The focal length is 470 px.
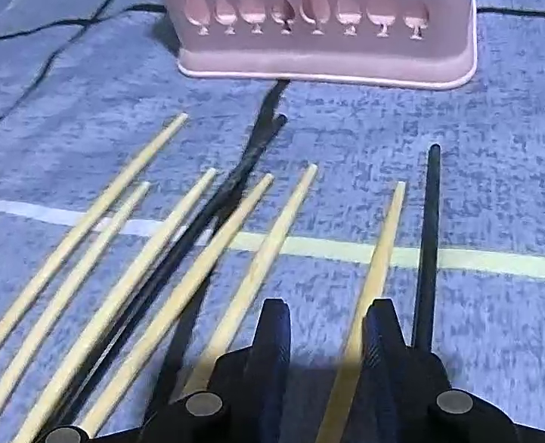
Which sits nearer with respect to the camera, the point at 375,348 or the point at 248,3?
the point at 375,348

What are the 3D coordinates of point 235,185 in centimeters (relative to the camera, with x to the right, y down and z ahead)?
(-1.4, -1.3, 17.3)

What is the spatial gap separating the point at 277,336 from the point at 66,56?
246 mm

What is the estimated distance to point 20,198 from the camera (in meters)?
0.198

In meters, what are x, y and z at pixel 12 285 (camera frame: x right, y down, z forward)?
(-0.109, 0.027, 0.171)

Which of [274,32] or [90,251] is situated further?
[274,32]

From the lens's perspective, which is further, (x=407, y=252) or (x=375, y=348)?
(x=407, y=252)

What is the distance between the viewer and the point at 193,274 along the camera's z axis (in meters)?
0.153

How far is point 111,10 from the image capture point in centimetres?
28.7

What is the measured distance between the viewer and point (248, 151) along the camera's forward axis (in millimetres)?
180

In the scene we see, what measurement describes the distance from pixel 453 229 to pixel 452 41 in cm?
8.2

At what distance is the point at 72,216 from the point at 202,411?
0.436 ft

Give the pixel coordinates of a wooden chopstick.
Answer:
(373, 289)

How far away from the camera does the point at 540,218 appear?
0.136 metres

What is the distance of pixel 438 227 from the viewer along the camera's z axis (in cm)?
14.4

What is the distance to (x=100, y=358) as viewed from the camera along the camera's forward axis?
144mm

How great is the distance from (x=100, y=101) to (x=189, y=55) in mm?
52

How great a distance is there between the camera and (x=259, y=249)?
0.154 metres
